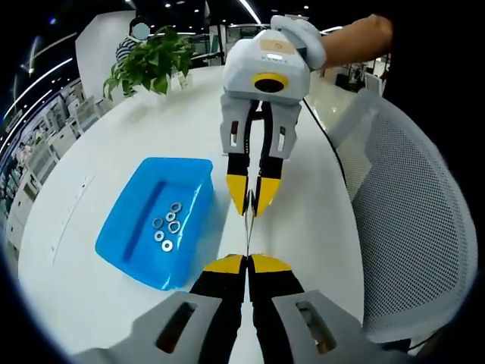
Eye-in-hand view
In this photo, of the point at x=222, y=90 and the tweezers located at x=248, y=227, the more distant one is the point at x=222, y=90.
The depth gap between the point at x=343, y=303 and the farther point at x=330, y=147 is 18.9 cm.
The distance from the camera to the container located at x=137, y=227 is 19.0 cm.
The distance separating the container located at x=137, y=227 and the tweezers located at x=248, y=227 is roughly 16.5 cm.
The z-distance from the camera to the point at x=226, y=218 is 21.0 cm.
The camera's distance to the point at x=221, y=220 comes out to 20.8 cm.
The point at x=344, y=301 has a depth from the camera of 12.3 cm.
